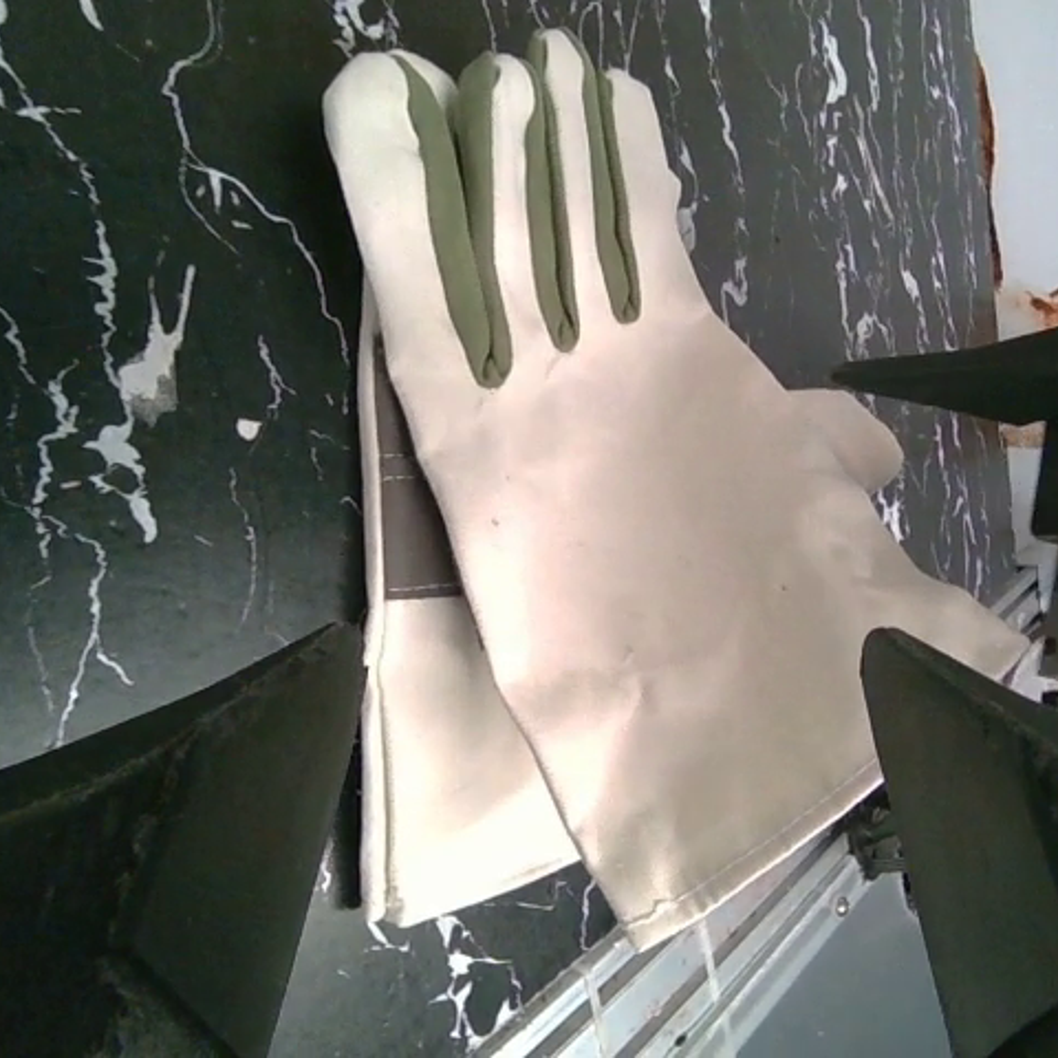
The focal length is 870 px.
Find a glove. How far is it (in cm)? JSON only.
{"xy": [679, 563], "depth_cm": 26.6}
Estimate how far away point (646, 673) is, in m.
0.247
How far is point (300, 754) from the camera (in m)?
0.119
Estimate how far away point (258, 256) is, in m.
0.214
